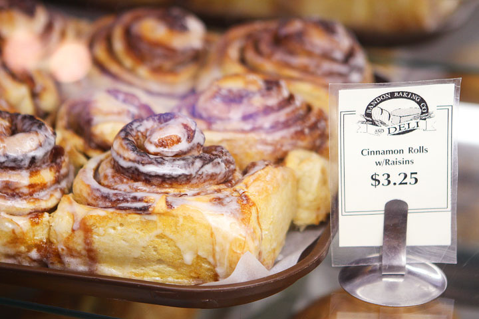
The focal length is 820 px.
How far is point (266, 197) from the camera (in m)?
0.441
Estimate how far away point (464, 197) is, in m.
0.503
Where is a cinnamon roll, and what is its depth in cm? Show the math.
Pixel: (171, 207)
Endpoints: (53, 214), (295, 199)
Size in pixels = √((295 - 53)² + (214 - 199)²) = 242 px
True size ≈ 12.7 cm
Depth = focal length × true size / size in pixels = 820 × 12.7 / 242 = 43.0 cm
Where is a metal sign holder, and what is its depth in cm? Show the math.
Pixel: (394, 268)
Endpoints: (394, 199), (394, 306)
Size in pixels = 306 - 199 = 107 px
True size ≈ 5.6 cm
Depth = focal length × true size / size in pixels = 820 × 5.6 / 107 = 42.9 cm
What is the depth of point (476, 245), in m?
0.466
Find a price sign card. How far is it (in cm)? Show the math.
Pixel: (394, 160)
Endpoints: (380, 245), (396, 83)
Size in pixels = √((396 - 380)² + (245 - 83)²) = 163 px
True size ≈ 8.3 cm
Depth = focal length × true size / size in pixels = 820 × 8.3 / 163 = 41.8 cm
